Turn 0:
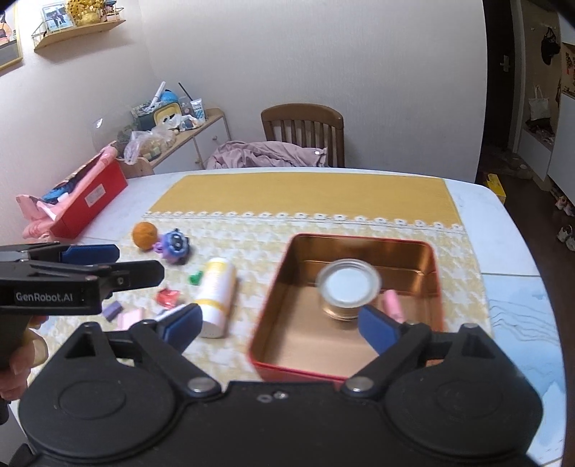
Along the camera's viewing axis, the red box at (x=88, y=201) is 65.0 centimeters out.
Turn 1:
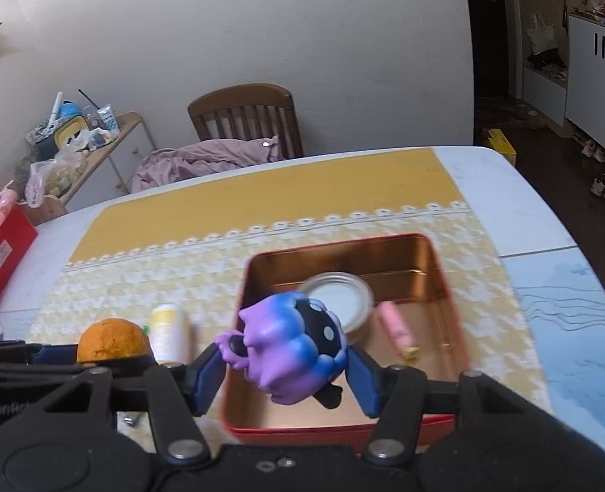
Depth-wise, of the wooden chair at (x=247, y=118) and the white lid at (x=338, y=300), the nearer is the white lid.
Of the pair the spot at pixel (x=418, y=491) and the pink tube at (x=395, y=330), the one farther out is the pink tube at (x=395, y=330).
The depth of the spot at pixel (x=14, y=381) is 8.9 centimeters.
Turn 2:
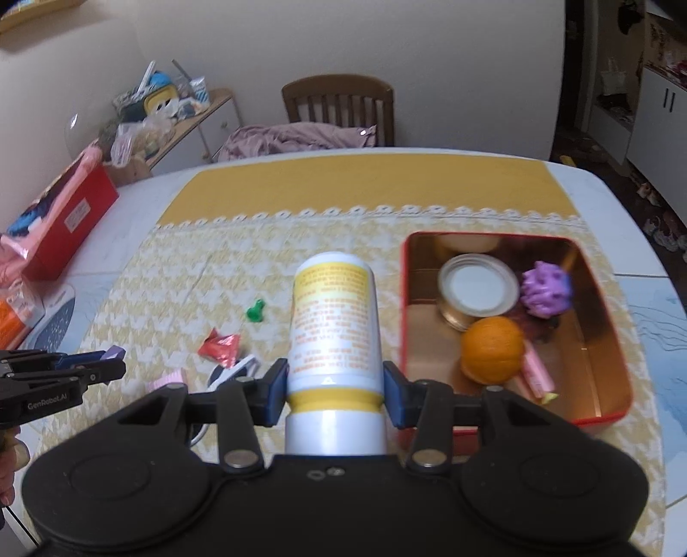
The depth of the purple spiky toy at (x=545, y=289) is 24.0 centimeters.
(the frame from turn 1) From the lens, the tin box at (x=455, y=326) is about 24.6 centimeters away.
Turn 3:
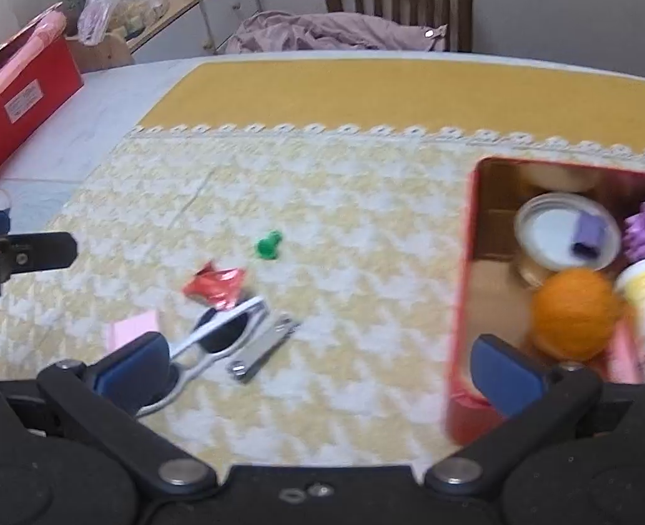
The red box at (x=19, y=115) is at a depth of 60.3 centimeters.
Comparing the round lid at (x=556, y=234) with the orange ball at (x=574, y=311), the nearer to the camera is the orange ball.
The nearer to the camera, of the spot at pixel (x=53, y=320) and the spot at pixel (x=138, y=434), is the spot at pixel (x=138, y=434).
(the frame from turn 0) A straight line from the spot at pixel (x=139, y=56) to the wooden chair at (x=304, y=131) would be 96.6 centimeters long.
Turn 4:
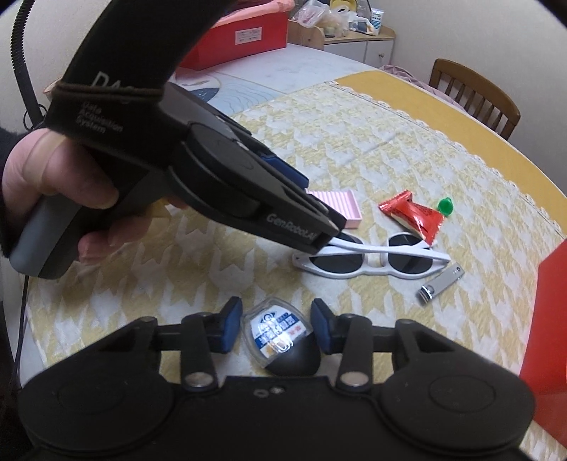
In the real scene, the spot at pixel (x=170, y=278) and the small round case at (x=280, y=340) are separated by 9.4 centimeters, point to point.
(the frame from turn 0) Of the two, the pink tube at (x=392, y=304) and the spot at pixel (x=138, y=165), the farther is the spot at pixel (x=138, y=165).
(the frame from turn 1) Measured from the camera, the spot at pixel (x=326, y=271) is 36.0 centimeters away.
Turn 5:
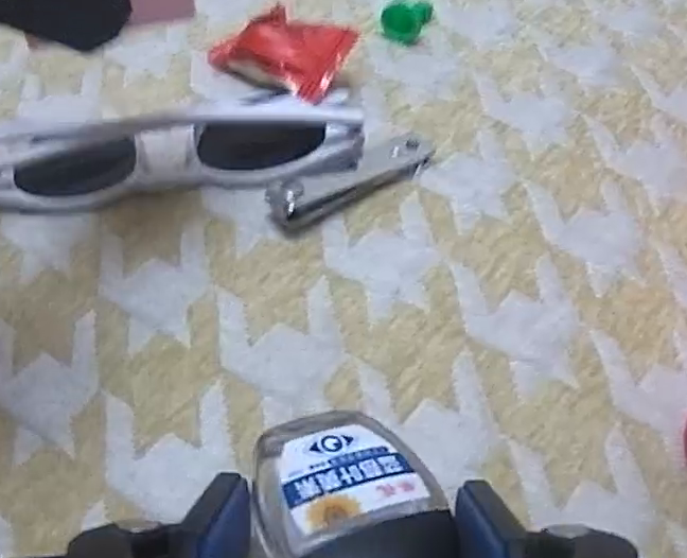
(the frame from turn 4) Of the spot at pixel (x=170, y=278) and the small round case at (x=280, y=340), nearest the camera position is the small round case at (x=280, y=340).
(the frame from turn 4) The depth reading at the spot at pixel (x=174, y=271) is 18.6 centimeters.
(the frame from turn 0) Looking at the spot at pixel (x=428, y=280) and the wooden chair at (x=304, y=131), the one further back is the wooden chair at (x=304, y=131).
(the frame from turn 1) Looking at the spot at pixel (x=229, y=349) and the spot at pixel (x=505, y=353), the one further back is the spot at pixel (x=505, y=353).
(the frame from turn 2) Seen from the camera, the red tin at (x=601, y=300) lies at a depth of 20.8 centimeters.
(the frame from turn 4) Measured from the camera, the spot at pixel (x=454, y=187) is 25.5 centimeters away.
